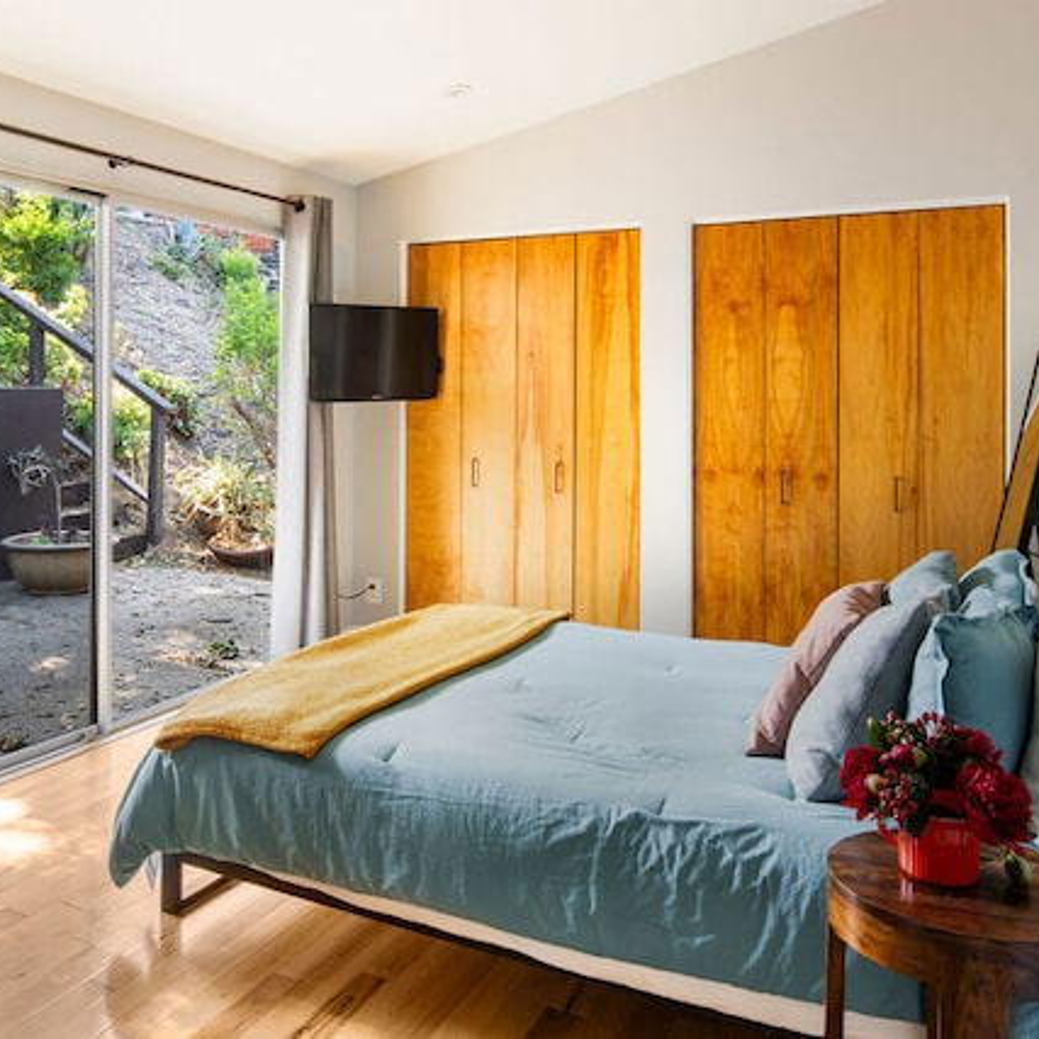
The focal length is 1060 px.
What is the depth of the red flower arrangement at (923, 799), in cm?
162.6
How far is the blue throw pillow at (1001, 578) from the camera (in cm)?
273.8
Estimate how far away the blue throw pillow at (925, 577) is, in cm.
277.3
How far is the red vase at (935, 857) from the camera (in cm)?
159.6
